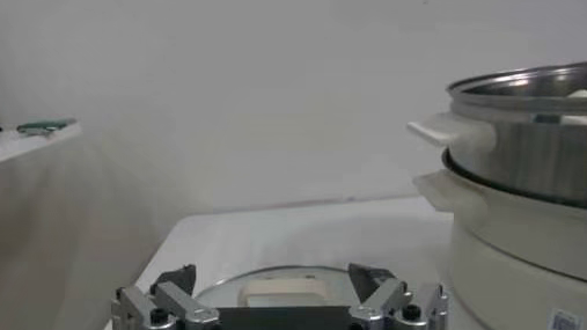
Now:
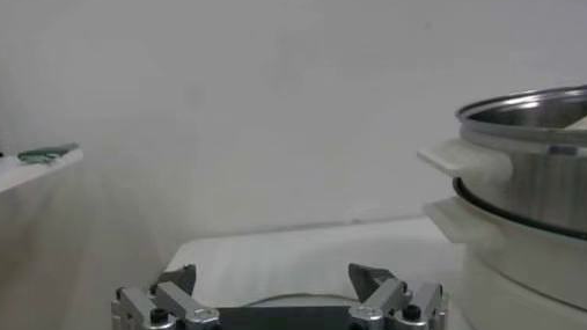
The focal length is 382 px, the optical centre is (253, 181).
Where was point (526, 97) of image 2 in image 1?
[516, 75]
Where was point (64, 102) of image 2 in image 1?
[62, 78]
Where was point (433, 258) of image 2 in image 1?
[424, 235]
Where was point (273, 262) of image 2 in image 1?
[268, 237]
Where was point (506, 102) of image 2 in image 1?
[497, 79]
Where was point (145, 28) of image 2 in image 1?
[143, 4]
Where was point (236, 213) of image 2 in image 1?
[233, 191]
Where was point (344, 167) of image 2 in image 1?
[339, 146]
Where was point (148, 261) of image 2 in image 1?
[145, 238]
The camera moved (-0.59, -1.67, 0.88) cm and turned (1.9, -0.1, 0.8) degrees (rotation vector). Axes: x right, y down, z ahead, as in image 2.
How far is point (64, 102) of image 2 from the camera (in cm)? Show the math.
Match in image 1: (62, 78)
Lens distortion: small
Without the rotation = (62, 78) rotated by (-1.9, 0.1, -0.8) degrees = (63, 94)
Parallax in y = 94 - 102 = -8 px, too small to triangulate
Depth ≈ 68.0 cm
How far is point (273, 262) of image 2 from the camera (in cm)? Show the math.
Match in image 1: (268, 237)
Lens distortion: small
Without the rotation = (268, 237) rotated by (-1.9, 0.1, -0.8) degrees = (270, 250)
Parallax in y = 250 - 262 = -12 px
Pixels from centre = 250 - 181 = 69 px
Depth = (focal length × move down - pixels from centre × move ahead) / parallax = (382 × (-1.67) - 69 × 0.88) / (-12) = (-637.94 - 60.72) / (-12) = -698.66 / (-12) = 58.2 cm
